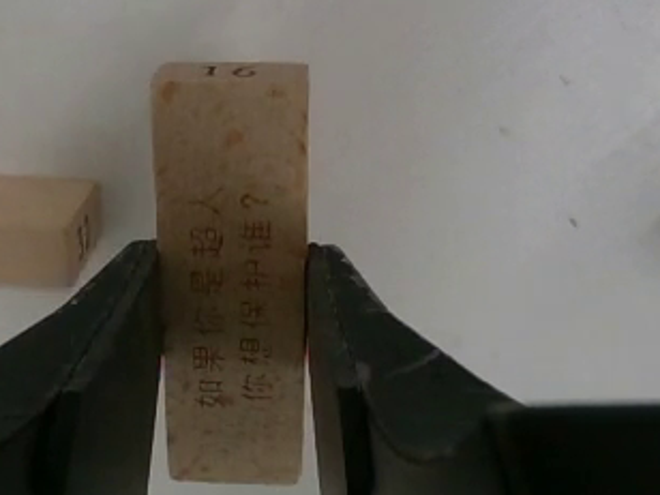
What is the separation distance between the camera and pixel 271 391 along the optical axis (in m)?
0.150

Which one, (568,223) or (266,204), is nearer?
(266,204)

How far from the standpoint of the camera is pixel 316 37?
0.544 feet

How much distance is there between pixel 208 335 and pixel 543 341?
8.6 centimetres

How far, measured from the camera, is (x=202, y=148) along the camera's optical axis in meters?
0.129

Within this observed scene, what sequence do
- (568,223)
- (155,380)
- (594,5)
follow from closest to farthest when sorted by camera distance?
(155,380), (594,5), (568,223)

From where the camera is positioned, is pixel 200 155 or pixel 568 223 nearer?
pixel 200 155

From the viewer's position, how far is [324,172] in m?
0.179

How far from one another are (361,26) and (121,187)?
6.3 cm

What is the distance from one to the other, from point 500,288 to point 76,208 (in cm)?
9.4

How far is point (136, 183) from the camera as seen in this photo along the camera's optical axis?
7.13 inches

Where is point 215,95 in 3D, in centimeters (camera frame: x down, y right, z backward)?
(-2.3, -1.7, -12.5)

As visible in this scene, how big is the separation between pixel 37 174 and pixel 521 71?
10.5cm

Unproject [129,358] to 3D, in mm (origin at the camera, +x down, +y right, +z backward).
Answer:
(14, -25, -105)

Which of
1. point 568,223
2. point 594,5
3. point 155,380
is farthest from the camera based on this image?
point 568,223

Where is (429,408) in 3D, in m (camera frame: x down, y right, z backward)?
(0.014, 0.009, -0.079)

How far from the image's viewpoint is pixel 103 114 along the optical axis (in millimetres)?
174

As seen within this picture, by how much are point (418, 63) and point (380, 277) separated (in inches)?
1.93

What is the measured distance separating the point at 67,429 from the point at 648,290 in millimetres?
147

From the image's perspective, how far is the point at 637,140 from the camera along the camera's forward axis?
17.4 centimetres

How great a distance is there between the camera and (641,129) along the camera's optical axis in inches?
6.82

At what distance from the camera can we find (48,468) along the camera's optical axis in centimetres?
7.0
